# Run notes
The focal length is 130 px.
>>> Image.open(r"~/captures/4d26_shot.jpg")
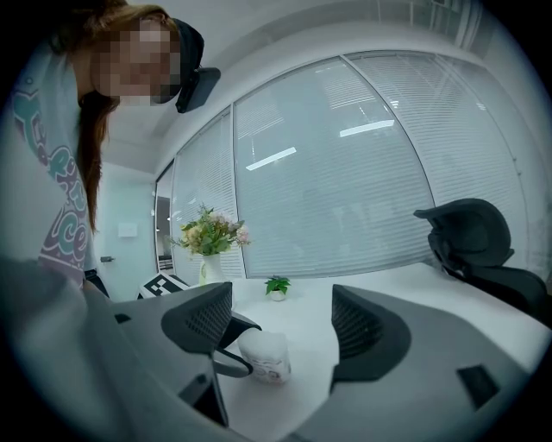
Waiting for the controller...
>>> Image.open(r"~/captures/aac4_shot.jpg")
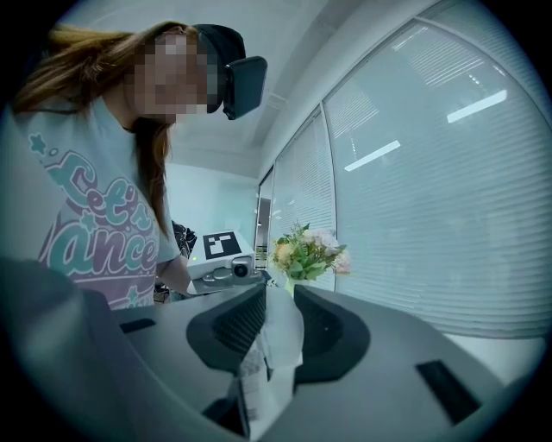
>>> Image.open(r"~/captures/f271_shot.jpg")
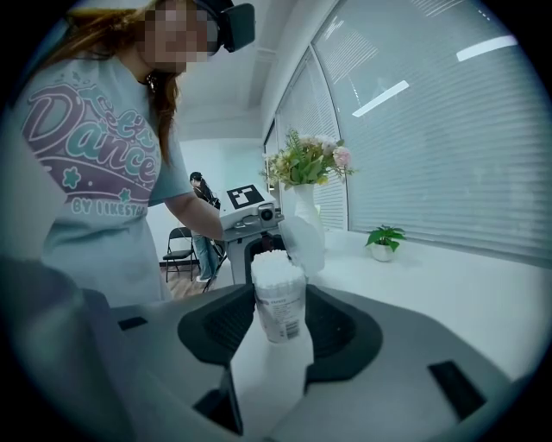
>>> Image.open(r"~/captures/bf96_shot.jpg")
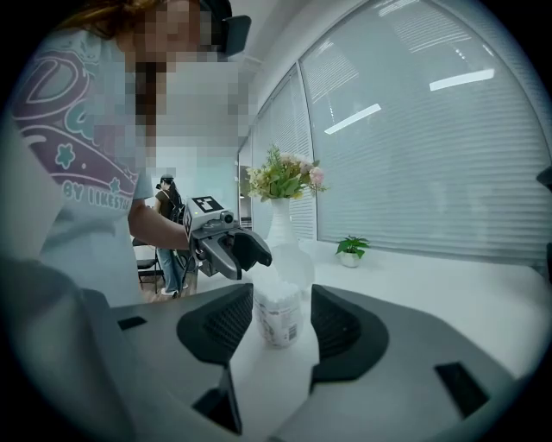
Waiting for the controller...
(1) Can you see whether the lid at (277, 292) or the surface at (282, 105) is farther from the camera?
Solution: the surface at (282, 105)
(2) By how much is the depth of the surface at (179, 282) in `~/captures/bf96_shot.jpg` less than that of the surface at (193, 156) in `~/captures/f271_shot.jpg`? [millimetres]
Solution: 686 mm
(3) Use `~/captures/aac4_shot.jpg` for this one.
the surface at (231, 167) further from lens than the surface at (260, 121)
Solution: yep
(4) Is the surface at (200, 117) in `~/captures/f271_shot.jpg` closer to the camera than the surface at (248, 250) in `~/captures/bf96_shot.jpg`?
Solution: nope
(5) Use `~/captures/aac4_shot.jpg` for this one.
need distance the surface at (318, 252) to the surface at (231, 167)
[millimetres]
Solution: 2746 mm
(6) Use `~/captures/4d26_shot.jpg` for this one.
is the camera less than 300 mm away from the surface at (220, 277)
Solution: nope
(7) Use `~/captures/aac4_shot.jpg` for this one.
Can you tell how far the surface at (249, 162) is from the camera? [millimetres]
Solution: 2650 mm
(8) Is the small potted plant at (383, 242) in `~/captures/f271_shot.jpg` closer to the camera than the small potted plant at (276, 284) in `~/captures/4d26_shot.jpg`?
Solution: yep
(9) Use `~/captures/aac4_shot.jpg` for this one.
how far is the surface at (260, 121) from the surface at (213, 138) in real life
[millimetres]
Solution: 1157 mm
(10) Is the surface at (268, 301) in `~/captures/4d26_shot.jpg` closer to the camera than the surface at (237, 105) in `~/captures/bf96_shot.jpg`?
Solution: yep
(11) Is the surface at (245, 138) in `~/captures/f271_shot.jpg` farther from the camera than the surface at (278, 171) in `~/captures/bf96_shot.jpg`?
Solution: yep
